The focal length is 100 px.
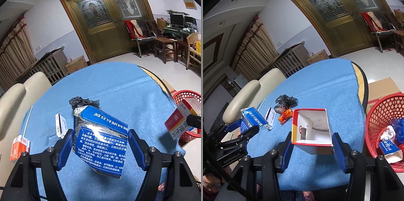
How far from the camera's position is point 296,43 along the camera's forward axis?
2379 mm

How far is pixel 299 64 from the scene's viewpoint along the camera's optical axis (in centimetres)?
218.0

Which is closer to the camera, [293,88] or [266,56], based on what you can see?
[293,88]

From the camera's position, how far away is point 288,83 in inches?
29.87

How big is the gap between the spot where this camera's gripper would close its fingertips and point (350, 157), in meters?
0.07

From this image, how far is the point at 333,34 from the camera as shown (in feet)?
6.33

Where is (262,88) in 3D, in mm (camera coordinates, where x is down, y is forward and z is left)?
(-129, 936, 433)

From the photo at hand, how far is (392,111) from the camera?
21.1cm

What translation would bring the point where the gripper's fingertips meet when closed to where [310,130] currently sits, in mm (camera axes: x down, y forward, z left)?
(-4, 8, 4)

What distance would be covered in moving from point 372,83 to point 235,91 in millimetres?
4901

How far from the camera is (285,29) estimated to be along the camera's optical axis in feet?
6.93

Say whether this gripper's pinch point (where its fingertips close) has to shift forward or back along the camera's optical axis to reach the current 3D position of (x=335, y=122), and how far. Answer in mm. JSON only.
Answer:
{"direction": "forward", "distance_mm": 105}

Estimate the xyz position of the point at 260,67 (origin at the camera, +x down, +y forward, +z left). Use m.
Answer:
(-1.307, 3.262, 1.695)

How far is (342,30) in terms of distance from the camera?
69.38 inches

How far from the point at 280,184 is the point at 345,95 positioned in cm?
32.7

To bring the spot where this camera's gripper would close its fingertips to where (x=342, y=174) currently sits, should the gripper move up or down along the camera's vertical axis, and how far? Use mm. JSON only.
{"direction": "down", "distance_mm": 101}

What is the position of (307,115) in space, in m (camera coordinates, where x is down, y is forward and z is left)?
(0.021, 0.129, -0.006)

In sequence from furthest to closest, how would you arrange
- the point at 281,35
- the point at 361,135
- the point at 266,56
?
the point at 266,56, the point at 281,35, the point at 361,135

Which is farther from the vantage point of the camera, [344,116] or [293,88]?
[293,88]

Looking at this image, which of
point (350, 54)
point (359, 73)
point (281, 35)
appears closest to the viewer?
point (359, 73)

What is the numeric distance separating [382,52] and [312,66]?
5.986 feet

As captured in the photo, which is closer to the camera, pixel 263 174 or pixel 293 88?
pixel 263 174

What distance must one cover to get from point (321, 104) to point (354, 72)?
187 millimetres

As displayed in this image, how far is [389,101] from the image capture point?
0.20 m

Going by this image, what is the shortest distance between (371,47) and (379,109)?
99.64 inches

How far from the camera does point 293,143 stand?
0.10 meters

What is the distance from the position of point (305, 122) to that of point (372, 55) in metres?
2.14
